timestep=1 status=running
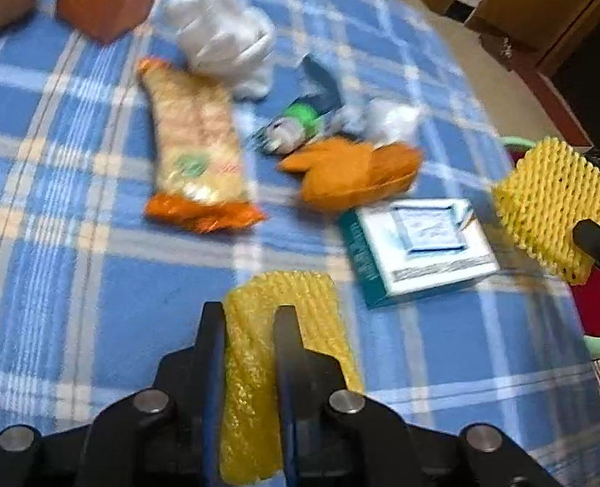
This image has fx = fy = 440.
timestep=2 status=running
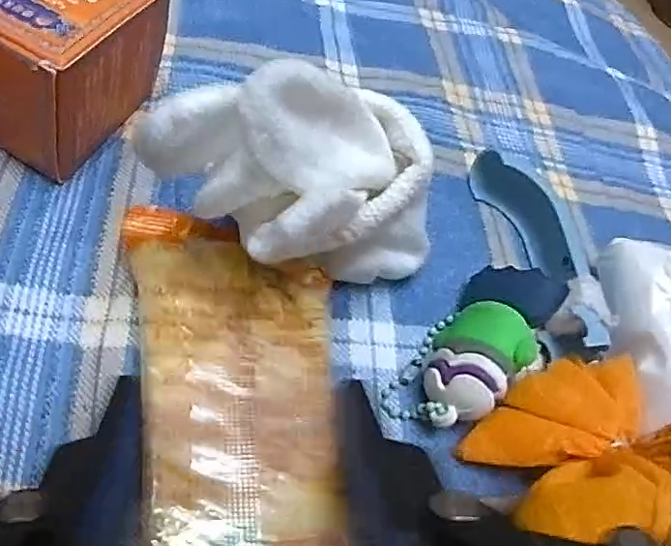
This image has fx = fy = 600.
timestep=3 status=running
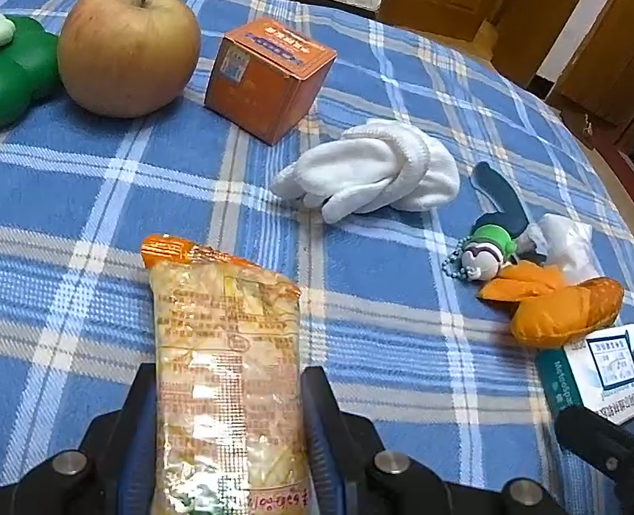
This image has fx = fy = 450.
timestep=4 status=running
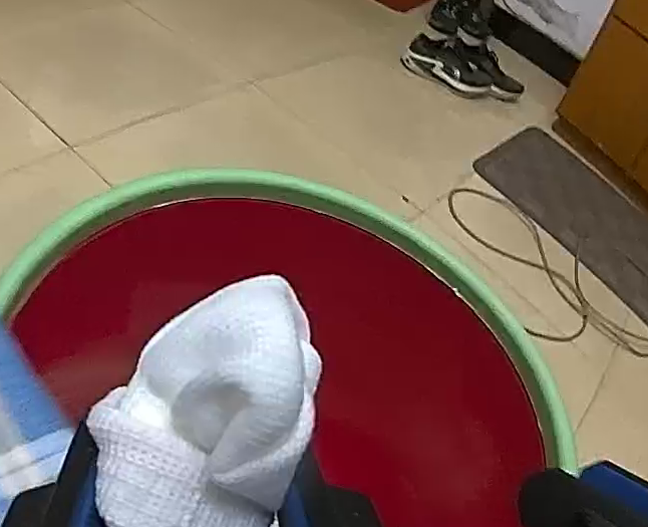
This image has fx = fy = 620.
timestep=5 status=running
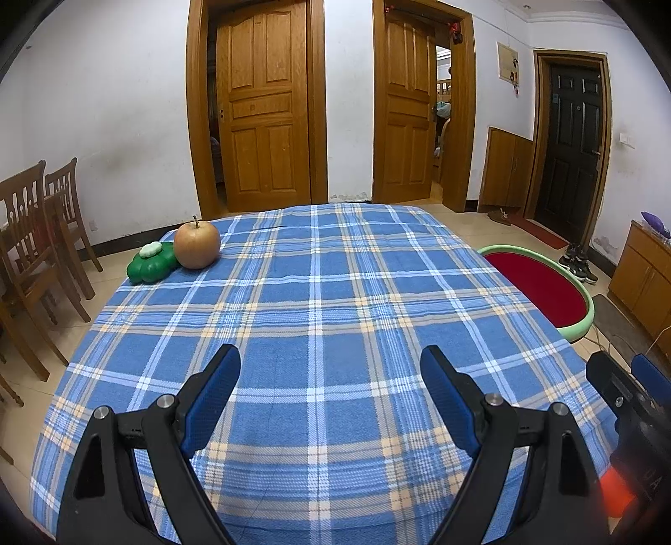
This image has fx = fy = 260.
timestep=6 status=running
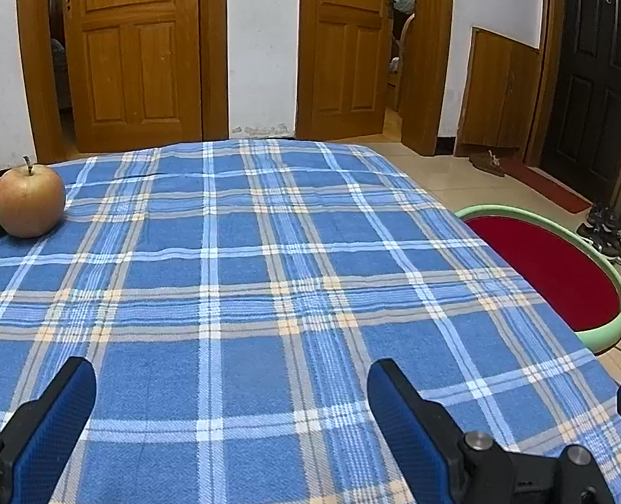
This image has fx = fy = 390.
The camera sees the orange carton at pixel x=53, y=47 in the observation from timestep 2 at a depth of 11.6 centimeters.
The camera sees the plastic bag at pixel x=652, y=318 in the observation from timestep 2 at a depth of 15.5 centimeters.
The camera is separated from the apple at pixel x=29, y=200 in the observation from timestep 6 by 25.5 centimeters.
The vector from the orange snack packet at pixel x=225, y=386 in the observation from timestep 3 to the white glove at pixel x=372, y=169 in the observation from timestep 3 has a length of 11.3 centimeters.
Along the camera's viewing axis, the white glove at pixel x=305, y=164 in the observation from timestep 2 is 10.2 centimeters out.
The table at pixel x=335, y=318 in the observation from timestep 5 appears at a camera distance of 24.2 centimeters.
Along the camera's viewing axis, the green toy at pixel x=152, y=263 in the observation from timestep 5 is 29.5 centimeters out.
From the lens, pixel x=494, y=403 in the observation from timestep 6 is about 19.5 centimeters away.
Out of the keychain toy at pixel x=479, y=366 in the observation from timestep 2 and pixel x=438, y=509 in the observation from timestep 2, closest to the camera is pixel x=438, y=509 in the observation from timestep 2.
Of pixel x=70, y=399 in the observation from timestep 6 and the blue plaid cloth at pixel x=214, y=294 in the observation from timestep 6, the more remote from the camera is the blue plaid cloth at pixel x=214, y=294 in the observation from timestep 6.
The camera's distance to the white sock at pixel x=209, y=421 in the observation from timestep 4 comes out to 8.8 centimeters.
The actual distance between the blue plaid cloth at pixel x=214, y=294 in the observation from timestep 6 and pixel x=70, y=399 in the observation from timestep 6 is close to 17.0 centimeters.
